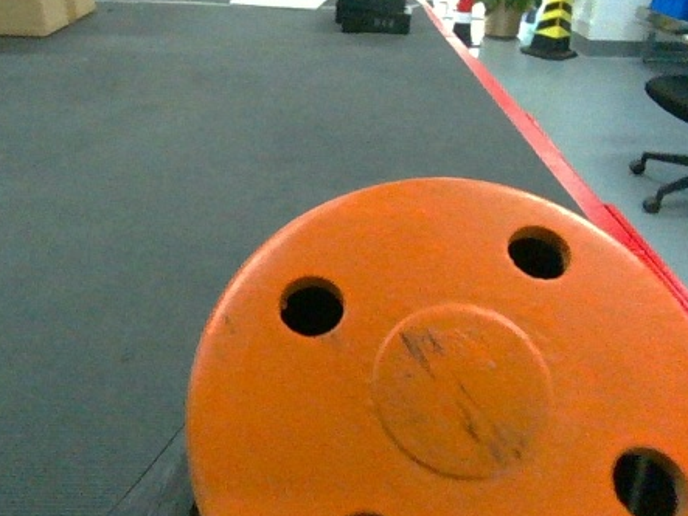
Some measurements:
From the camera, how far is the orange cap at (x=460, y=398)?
I'd say 2.9 in.
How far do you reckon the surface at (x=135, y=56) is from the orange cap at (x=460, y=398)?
I get 42.8 in.
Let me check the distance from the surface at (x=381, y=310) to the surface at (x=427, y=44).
They're about 46.8 in apart.
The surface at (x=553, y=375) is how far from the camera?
2.9 in from the camera.
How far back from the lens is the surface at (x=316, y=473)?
The camera is 2.8 in from the surface at (x=316, y=473).
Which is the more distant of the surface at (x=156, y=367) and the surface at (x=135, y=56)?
I'd go with the surface at (x=135, y=56).
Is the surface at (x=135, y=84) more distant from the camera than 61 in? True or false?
false
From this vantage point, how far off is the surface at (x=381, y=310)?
It's roughly 3.1 in from the lens.
